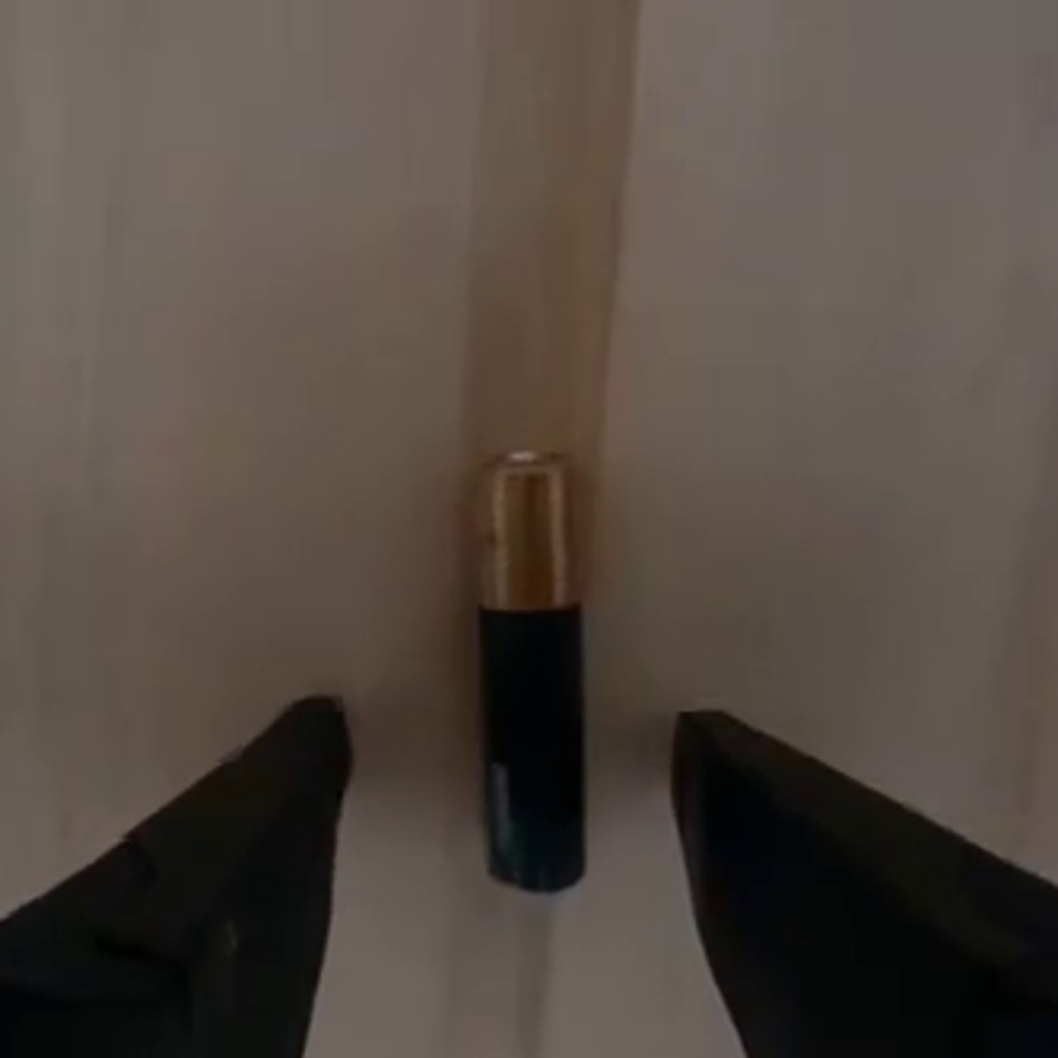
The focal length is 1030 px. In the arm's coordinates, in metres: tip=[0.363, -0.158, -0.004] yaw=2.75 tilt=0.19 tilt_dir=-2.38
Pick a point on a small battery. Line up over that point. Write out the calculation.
Small battery: at (535, 665)
Where the gripper would land: (496, 761)
Error right in the image ≈ 0.001 m
Error up in the image ≈ 0.012 m
Image right, in the arm's axes = (cos(yaw), sin(yaw)) = (cos(2.75), sin(2.75)) = (-0.924, 0.382)
Image up, in the arm's axes = (-sin(yaw), cos(yaw)) = (-0.382, -0.924)
Move = error right × image right + error up × image up = 0.001 × (-0.924, 0.382) + 0.012 × (-0.382, -0.924) = (-0.006, -0.011) m
Goal = tip + move = (0.363, -0.158) + (-0.006, -0.011) = (0.357, -0.169) m
Distance to move = √((-0.006)² + (-0.011)²) = 0.013 m
Lined up before the move (within 0.02 m)? 0.013 < 0.02, so yes
